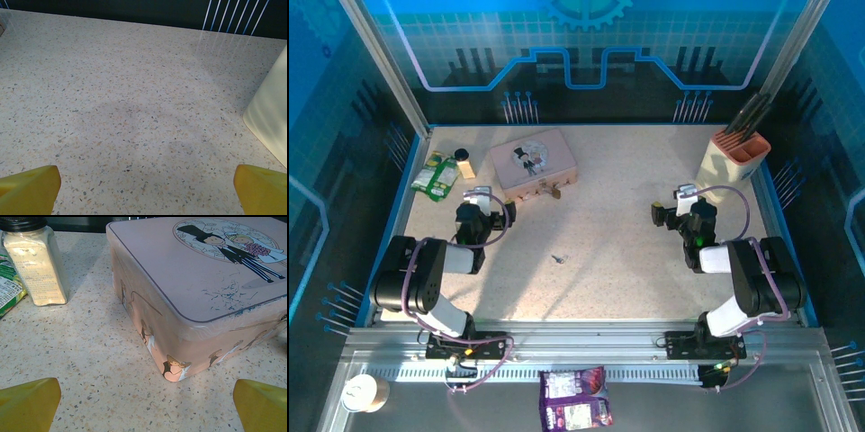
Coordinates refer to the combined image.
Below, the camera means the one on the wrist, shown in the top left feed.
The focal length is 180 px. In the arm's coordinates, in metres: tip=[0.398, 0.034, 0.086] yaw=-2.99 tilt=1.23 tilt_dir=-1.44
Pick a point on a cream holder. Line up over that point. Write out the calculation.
Cream holder: pixel (271, 112)
Where the gripper would land: (141, 212)
Gap right in the picture ≈ 0.130 m
Gap up in the picture ≈ 0.080 m
Picture right, in the arm's axes = (cos(yaw), sin(yaw)) = (cos(-2.99), sin(-2.99)) = (-0.989, -0.151)
Picture up, in the arm's axes = (-sin(yaw), cos(yaw)) = (0.151, -0.989)
Move = gap right * picture right + gap up * picture up = 0.130 * (-0.989, -0.151) + 0.080 * (0.151, -0.989) = (-0.116, -0.099) m
New position = tip + move = (0.398, 0.034) + (-0.116, -0.099) = (0.282, -0.065) m
Distance to move = sqrt((-0.116)^2 + (-0.099)^2) = 0.153 m
Lined up before moving (within 0.02 m)? 0.153 >= 0.02, so no
